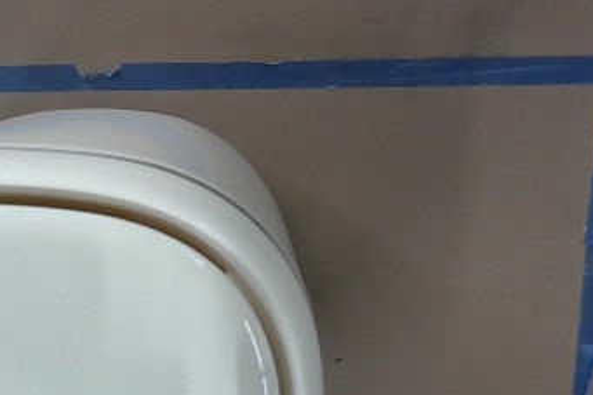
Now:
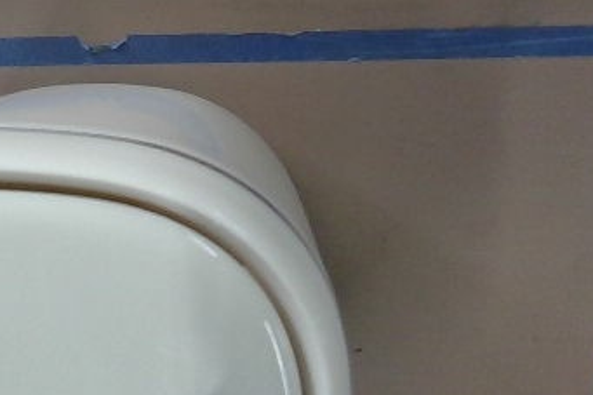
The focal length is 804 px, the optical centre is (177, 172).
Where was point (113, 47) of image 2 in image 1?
[108, 75]
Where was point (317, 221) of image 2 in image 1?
[298, 238]
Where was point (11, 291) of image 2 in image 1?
[19, 295]
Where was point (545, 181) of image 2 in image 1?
[510, 201]
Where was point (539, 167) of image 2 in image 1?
[505, 188]
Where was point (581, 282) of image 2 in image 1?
[546, 295]
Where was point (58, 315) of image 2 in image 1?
[61, 317]
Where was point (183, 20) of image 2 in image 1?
[173, 49]
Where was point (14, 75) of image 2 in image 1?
[15, 100]
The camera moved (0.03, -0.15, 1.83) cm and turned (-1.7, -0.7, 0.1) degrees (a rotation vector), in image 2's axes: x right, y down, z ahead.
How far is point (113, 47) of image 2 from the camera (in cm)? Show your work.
Match in image 1: (108, 75)
Lens distortion: small
Corrected for the turn = (108, 75) rotated by (1.7, 0.7, -0.1) degrees = (117, 51)
Disparity in x = 117 − 113 = 4 px, too small to triangulate
Depth by eye ≈ 27.1 cm
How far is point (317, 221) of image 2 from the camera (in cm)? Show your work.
Match in image 1: (298, 238)
Lens distortion: small
Corrected for the turn = (298, 238) rotated by (1.7, 0.7, -0.1) degrees = (308, 214)
Disparity in x = 308 − 317 = -9 px, too small to triangulate
Depth by eye ≈ 27.9 cm
